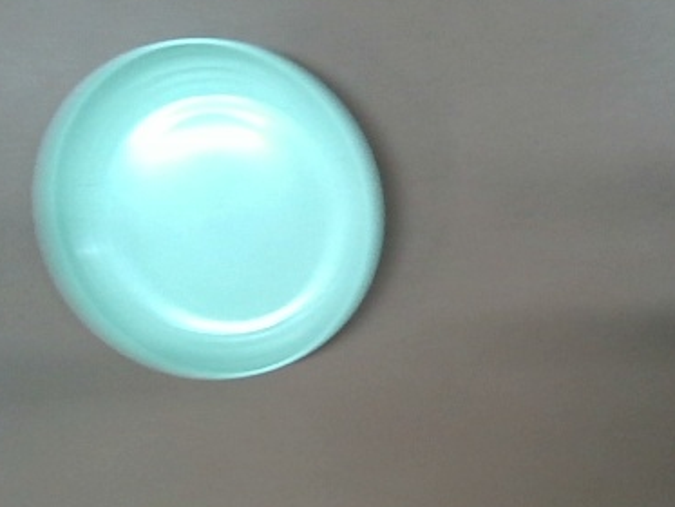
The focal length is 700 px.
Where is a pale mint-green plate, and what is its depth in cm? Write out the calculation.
Location: (210, 214)
Edge pixels: (209, 40), (209, 377)
Apparent size = 377 - 40 = 337 px
True size: about 19.9 cm
Depth = focal length * true size / apparent size = 700 * 19.9 / 337 = 41.3 cm
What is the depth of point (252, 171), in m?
0.421
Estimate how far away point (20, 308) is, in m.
0.452
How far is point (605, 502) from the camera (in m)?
0.478
